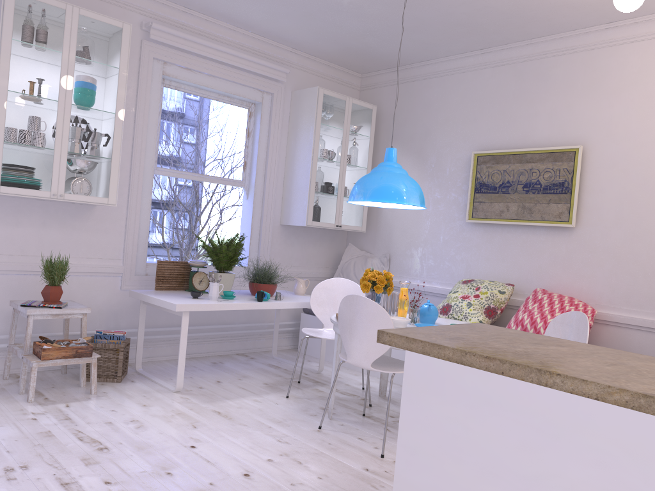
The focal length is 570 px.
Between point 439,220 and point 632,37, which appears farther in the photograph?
point 439,220

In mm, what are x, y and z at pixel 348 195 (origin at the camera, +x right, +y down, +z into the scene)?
(207, -493, 5647)

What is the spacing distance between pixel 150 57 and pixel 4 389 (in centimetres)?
269

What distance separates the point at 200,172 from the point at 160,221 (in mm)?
3462

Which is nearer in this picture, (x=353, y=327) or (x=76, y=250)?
(x=353, y=327)

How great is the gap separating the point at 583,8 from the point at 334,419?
10.9 ft

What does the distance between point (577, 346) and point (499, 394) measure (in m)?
0.55

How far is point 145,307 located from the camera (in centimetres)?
434

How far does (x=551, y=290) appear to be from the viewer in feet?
14.8

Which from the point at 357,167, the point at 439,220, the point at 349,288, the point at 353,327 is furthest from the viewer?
the point at 357,167

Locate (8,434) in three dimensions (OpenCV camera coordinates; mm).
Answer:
(-1631, 967, 2902)

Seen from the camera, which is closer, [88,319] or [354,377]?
[88,319]

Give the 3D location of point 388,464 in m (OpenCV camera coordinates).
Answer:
(0.32, 1.14, 2.95)

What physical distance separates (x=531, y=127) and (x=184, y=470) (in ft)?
12.3

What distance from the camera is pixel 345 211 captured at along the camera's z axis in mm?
5639

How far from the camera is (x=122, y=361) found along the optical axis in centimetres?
399

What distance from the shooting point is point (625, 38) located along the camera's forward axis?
4198mm

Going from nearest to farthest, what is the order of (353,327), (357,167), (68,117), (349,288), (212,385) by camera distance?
(353,327) < (68,117) < (212,385) < (349,288) < (357,167)

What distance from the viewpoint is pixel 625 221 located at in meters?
4.14

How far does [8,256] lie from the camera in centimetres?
397

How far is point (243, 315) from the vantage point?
211 inches

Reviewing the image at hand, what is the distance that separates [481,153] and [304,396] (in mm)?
2595

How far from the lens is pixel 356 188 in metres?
3.90
